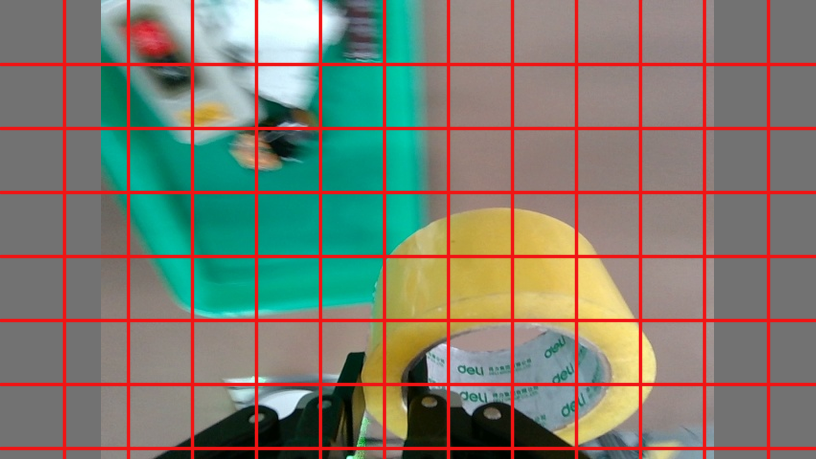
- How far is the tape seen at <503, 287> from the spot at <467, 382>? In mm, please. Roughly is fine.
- 95 mm.
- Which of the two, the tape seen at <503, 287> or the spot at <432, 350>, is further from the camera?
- The spot at <432, 350>.
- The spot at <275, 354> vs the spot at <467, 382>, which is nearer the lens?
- The spot at <467, 382>.
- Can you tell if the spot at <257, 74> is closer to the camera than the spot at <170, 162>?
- Yes.
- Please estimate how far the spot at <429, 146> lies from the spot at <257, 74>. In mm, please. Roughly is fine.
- 157 mm.
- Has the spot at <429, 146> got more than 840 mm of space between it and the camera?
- No.
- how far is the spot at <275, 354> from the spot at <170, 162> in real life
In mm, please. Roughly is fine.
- 284 mm.
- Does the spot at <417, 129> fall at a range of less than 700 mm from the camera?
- Yes.
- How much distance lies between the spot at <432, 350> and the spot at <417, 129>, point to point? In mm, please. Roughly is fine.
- 197 mm.
